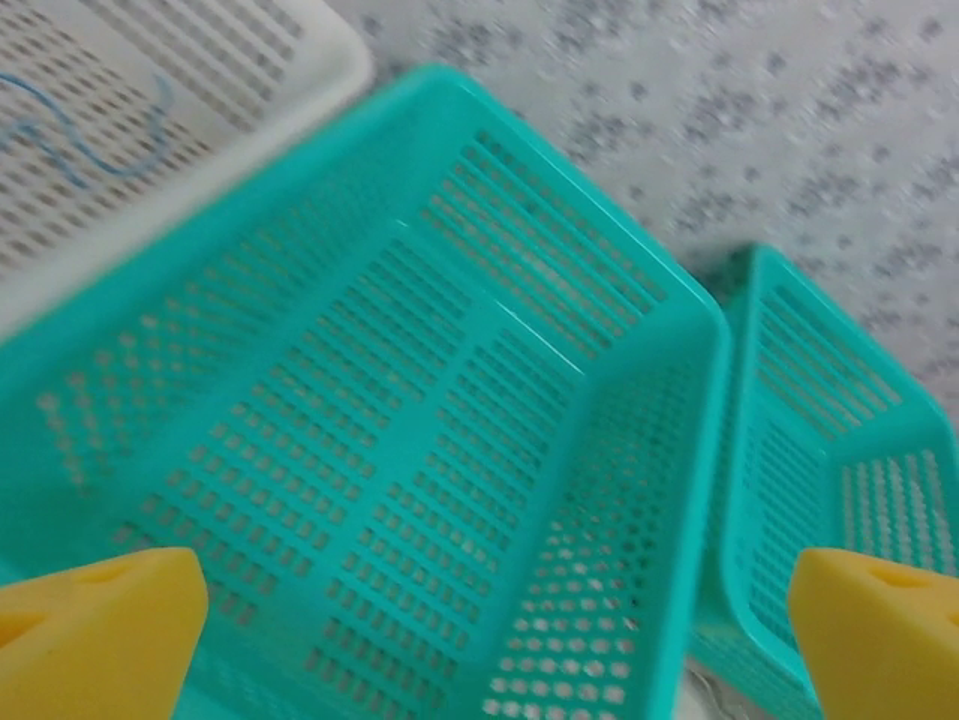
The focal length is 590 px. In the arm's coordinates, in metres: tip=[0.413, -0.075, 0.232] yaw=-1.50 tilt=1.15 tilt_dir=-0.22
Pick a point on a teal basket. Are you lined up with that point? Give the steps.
Teal basket: at (411, 381)
Where the gripper would land if it went straight down: (222, 698)
Gap right in the picture ≈ 0.067 m
Gap up in the picture ≈ 0.174 m
Picture right, in the arm's axes = (cos(yaw), sin(yaw)) = (cos(-1.50), sin(-1.50)) = (0.071, -0.997)
Picture up, in the arm's axes = (-sin(yaw), cos(yaw)) = (0.997, 0.071)
Move = gap right × picture right + gap up × picture up = 0.067 × (0.071, -0.997) + 0.174 × (0.997, 0.071) = (0.178, -0.054) m
Goal = tip + move = (0.413, -0.075) + (0.178, -0.054) = (0.591, -0.129) m
Distance to move = √(0.178² + (-0.054)²) = 0.186 m
Lined up (within 0.02 m)? 0.186 ≥ 0.02, so no
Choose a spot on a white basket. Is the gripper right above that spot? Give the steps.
White basket: at (255, 71)
Where the gripper would land if it went straight down: (222, 698)
Gap right in the picture ≈ -0.074 m (as if seen from straight overhead; perspective puts the point's pixel right of the landing spot)
Gap up in the picture ≈ 0.311 m
Picture right, in the arm's axes = (cos(yaw), sin(yaw)) = (cos(-1.50), sin(-1.50)) = (0.071, -0.997)
Picture up, in the arm's axes = (-sin(yaw), cos(yaw)) = (0.997, 0.071)
Move = gap right × picture right + gap up × picture up = -0.074 × (0.071, -0.997) + 0.311 × (0.997, 0.071) = (0.305, 0.096) m
Goal = tip + move = (0.413, -0.075) + (0.305, 0.096) = (0.718, 0.021) m
Distance to move = √(0.305² + 0.096²) = 0.320 m
Lined up (within 0.02 m)? 0.320 ≥ 0.02, so no
